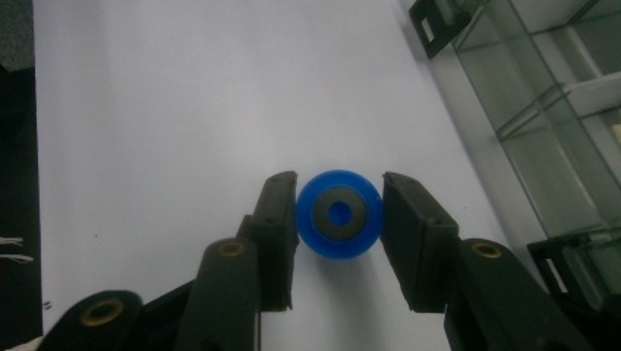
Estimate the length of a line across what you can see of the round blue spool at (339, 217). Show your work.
True span: about 2.4 cm
Edges: (339, 170), (339, 258)
Span in the image = 258 - 170 = 88 px
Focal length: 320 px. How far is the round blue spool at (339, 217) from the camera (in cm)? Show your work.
Depth = focal length * true span / span in the image = 320 * 2.4 / 88 = 8.7 cm
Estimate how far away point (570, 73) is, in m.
0.152
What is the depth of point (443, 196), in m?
0.134
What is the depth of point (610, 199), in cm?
9.5
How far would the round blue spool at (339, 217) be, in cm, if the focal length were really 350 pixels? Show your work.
Depth = focal length * true span / span in the image = 350 * 2.4 / 88 = 9.5 cm
